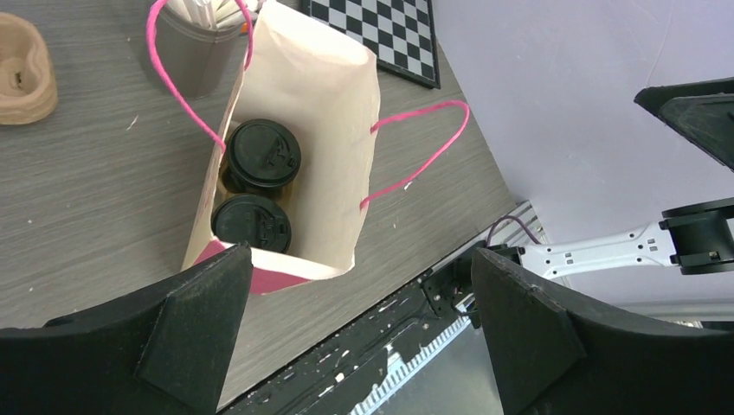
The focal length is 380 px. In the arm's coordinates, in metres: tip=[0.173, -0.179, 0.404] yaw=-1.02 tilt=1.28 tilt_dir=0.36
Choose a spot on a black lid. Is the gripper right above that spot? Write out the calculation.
Black lid: at (263, 151)
Spot straight below the gripper: (197, 316)
Gap right in the picture: about 0.029 m
Gap up in the picture: about 0.185 m
Picture right, in the arm's axes = (cos(yaw), sin(yaw)) = (cos(-1.02), sin(-1.02)) = (0.523, -0.852)
Picture up, in the arm's axes = (-sin(yaw), cos(yaw)) = (0.852, 0.523)
Move = gap right * picture right + gap up * picture up = 0.029 * (0.523, -0.852) + 0.185 * (0.852, 0.523) = (0.173, 0.072) m
New position = tip + move = (0.173, -0.179) + (0.173, 0.072) = (0.346, -0.107) m
Distance to move = sqrt(0.173^2 + 0.072^2) = 0.187 m
Lined up (within 0.02 m)? 0.187 >= 0.02, so no
